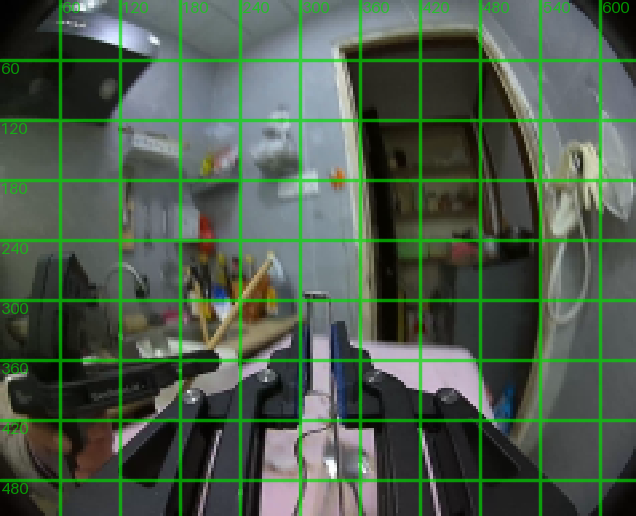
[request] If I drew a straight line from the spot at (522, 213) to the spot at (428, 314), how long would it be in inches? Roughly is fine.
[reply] around 39 inches
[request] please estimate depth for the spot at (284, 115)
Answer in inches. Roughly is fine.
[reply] around 34 inches
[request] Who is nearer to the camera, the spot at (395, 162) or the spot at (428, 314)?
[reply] the spot at (428, 314)
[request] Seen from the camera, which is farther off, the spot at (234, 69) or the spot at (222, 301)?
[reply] the spot at (234, 69)
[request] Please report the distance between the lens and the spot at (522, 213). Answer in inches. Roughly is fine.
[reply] around 39 inches
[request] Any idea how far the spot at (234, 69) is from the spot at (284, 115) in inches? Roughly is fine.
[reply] around 26 inches
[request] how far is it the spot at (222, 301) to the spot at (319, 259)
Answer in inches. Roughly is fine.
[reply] around 16 inches
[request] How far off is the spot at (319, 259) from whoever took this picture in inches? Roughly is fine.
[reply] around 35 inches
